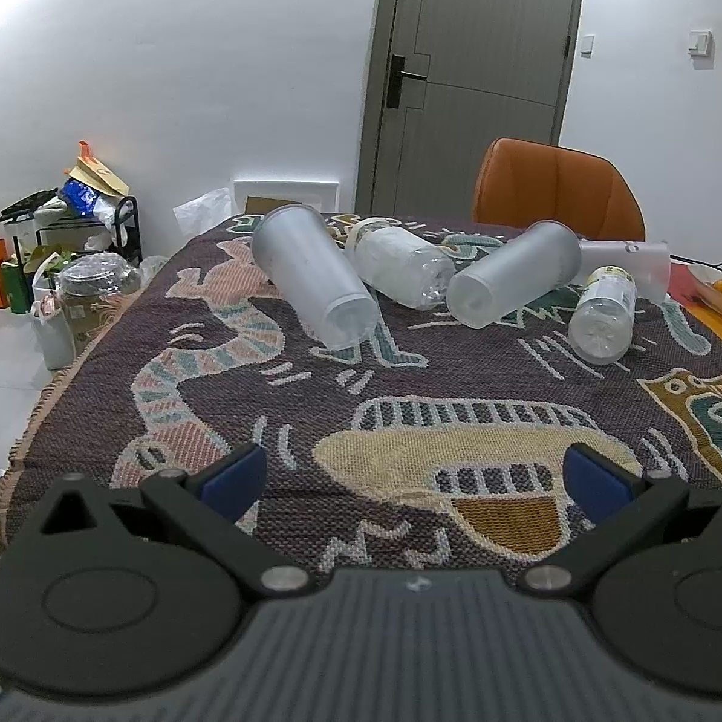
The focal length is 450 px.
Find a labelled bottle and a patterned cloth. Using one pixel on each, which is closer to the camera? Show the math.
Labelled bottle: at (400, 264), depth: about 41.3 cm
Patterned cloth: at (416, 447), depth: about 27.8 cm
Compare the depths: 27.8 < 41.3
Answer: patterned cloth
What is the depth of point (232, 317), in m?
0.38
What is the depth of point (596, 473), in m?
0.11
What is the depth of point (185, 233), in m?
1.53
